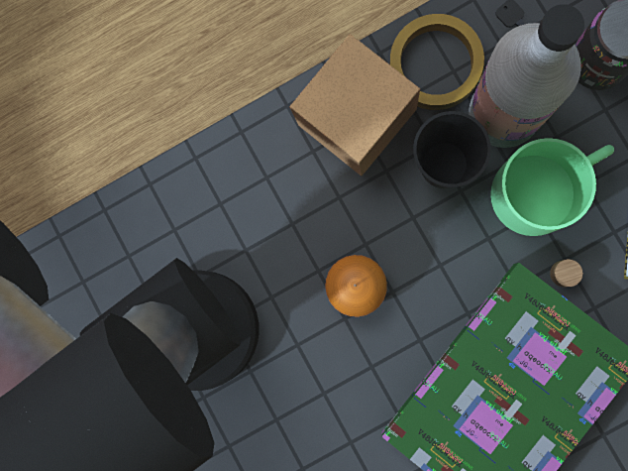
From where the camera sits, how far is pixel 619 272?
0.91 meters

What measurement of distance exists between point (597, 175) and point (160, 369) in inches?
23.19

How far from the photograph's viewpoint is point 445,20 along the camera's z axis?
915 millimetres

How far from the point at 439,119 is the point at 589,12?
23.0 centimetres

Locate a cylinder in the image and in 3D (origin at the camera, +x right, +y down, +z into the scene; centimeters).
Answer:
(566,273), at (25.6, 3.8, 88.5)

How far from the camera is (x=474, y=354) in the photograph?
878 millimetres

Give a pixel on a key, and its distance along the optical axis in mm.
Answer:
(510, 14), 930 mm

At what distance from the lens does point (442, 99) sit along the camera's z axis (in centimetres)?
90.9

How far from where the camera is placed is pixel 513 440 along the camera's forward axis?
2.853 feet

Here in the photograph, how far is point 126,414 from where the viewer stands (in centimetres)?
42.5

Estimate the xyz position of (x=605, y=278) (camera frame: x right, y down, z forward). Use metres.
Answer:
(0.303, 0.044, 0.907)

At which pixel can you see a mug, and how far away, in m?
[545, 186], 0.915 m

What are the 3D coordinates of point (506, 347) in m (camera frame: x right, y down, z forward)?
(0.193, 0.112, 0.876)

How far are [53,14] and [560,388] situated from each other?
4.739 feet

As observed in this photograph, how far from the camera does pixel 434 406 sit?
87.8cm

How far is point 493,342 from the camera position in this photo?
0.88 meters
